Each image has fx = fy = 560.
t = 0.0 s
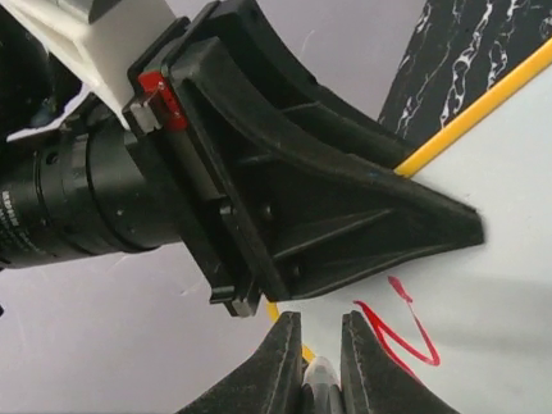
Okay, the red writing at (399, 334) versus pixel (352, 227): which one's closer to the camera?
Pixel (352, 227).

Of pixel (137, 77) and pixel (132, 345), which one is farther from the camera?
Pixel (132, 345).

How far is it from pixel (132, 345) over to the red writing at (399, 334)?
0.477 m.

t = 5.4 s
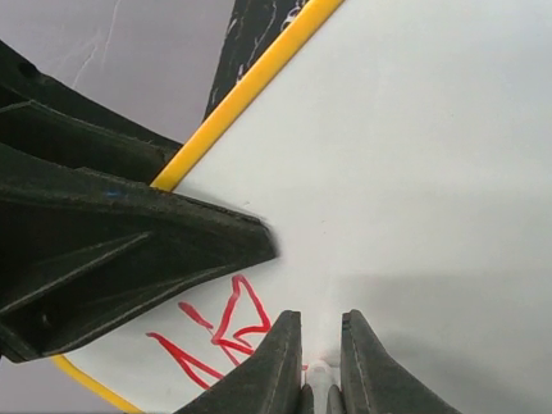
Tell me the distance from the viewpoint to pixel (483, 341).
0.176 m.

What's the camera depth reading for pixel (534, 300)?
0.165 m.

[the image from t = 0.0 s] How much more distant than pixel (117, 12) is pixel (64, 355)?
0.437 m.

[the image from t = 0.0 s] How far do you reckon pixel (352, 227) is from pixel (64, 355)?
0.516 m.

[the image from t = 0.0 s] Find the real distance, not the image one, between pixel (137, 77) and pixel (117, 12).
0.022 m.

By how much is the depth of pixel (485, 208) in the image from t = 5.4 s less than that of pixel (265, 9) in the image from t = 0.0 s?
0.509 m.

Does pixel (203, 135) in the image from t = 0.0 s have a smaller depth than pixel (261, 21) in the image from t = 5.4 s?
Yes.

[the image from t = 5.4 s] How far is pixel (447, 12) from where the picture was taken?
0.132 m.

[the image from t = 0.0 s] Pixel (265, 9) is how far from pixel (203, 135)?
0.525 m.

